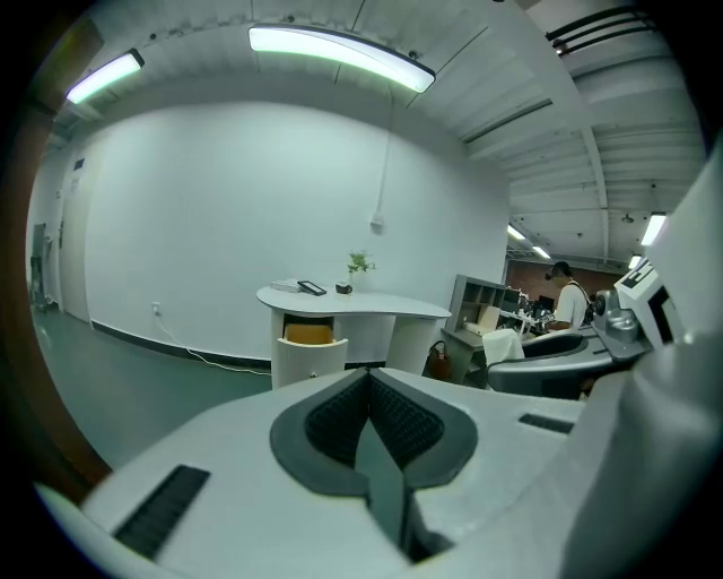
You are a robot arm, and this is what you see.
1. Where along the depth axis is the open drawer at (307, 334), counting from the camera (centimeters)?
82.7 cm, roughly.
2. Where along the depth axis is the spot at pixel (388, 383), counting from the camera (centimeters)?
8.3 cm, roughly.
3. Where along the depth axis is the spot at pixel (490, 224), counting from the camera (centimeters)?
173.7 cm, roughly.
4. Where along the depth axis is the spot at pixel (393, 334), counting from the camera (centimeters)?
116.9 cm, roughly.
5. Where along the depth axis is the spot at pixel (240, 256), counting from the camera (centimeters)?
105.0 cm, roughly.
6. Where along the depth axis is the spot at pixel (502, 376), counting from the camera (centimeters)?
10.4 cm, roughly.
